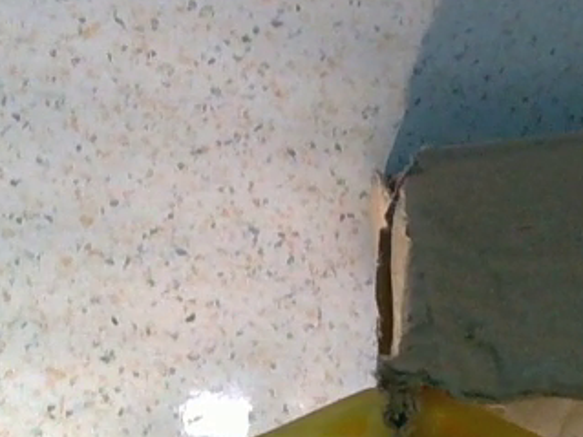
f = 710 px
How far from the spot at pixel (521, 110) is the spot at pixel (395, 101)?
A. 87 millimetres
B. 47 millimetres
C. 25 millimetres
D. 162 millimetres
B.
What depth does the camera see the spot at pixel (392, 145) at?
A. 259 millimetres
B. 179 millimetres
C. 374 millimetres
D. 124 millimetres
A.
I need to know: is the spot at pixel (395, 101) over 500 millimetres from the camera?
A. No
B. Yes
A.
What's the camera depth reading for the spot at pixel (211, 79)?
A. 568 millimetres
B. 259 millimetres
B.
